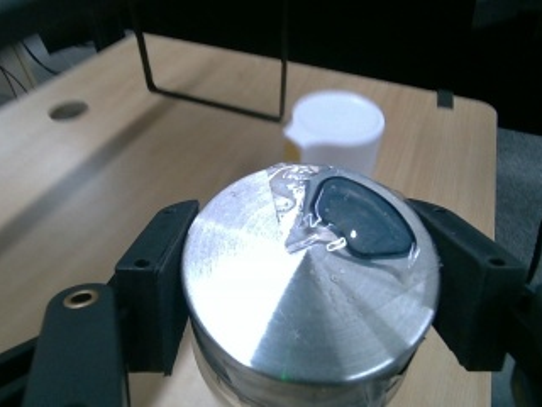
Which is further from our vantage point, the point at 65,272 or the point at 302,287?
the point at 65,272

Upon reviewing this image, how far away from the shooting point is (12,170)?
53.0 cm

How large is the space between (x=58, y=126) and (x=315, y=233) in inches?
26.12

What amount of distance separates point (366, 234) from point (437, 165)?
53.6 cm

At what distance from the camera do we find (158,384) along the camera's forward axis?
33.6 centimetres

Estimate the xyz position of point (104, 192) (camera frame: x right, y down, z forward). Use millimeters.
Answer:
(-232, -15, 504)

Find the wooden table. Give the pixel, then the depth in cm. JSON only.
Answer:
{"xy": [29, 187], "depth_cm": 50.5}

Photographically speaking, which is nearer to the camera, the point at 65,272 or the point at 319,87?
the point at 65,272

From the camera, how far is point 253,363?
0.219 feet

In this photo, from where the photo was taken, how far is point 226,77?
0.759 metres

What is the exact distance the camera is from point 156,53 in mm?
838

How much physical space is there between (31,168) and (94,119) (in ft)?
0.473

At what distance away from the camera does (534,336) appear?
62 mm

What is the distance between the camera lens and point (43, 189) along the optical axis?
0.504 meters

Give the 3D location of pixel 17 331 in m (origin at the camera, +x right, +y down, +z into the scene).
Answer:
(-0.256, 0.129, 0.361)

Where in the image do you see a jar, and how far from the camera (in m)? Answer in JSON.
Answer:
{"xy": [310, 289], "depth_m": 0.074}

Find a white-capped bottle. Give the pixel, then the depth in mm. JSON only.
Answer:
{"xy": [334, 128], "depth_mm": 356}

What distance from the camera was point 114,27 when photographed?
4.909 feet

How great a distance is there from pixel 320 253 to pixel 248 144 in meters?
0.527

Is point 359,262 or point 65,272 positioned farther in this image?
point 65,272
